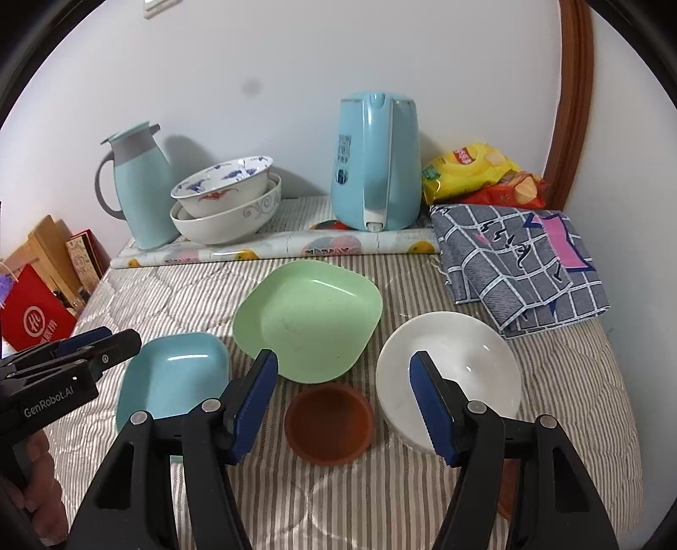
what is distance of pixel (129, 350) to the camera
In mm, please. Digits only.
127
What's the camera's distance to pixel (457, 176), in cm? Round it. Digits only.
37
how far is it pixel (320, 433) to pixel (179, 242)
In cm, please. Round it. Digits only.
41
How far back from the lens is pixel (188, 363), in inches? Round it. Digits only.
9
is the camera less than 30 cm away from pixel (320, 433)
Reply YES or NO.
YES
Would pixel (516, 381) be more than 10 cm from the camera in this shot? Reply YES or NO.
YES
